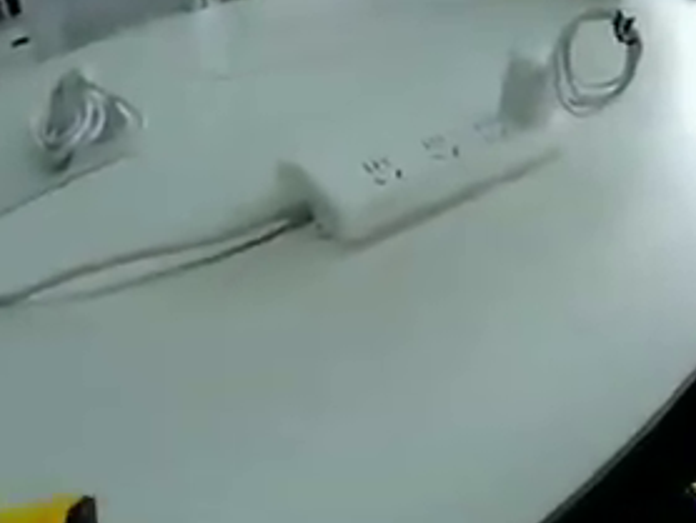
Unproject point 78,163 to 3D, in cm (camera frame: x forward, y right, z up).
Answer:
(45.9, -26.1, 9.3)

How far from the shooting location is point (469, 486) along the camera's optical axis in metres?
0.181

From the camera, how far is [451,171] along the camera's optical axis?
1.060 feet

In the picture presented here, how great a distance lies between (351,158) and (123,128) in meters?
0.286

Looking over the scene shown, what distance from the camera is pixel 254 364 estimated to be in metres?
0.243

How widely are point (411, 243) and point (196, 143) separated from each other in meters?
0.250

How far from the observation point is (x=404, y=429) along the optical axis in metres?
0.206

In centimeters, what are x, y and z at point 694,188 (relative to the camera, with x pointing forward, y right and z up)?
(32.1, 24.9, 5.2)

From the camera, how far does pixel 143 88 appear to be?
0.627m

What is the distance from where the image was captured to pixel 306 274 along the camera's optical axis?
0.958 ft

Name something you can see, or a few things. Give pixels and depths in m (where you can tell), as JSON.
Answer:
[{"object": "white desk", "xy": [304, 384], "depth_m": 0.231}, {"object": "white power strip", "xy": [416, 168], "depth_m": 0.316}, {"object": "white charger", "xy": [524, 91], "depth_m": 0.341}, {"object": "coiled cable", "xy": [584, 58]}]

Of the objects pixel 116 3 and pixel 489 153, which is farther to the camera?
pixel 116 3

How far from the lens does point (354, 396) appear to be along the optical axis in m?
0.222

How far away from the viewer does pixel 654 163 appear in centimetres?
35.3

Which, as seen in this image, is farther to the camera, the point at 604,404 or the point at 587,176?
the point at 587,176

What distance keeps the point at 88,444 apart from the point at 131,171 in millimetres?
277

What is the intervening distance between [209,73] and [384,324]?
0.499 meters

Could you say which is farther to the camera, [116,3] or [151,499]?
[116,3]
